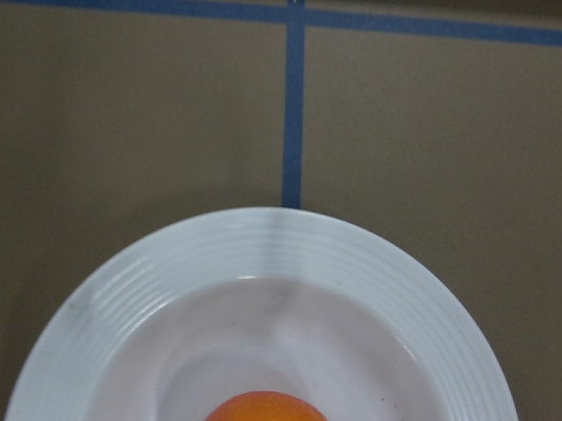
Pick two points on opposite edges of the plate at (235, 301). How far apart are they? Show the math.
Real size ≈ 18.5 cm
Opposite edges: (46, 329), (478, 329)
Size in the image = 478 - 46 = 432 px
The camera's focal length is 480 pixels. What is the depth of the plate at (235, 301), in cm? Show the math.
Depth = focal length × real size / size in the image = 480 × 18.5 / 432 = 20.6 cm
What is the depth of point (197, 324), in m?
0.214
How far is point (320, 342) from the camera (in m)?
0.220
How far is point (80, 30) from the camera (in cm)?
24.7
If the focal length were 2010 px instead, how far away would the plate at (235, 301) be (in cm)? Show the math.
Depth = focal length × real size / size in the image = 2010 × 18.5 / 432 = 86.1 cm
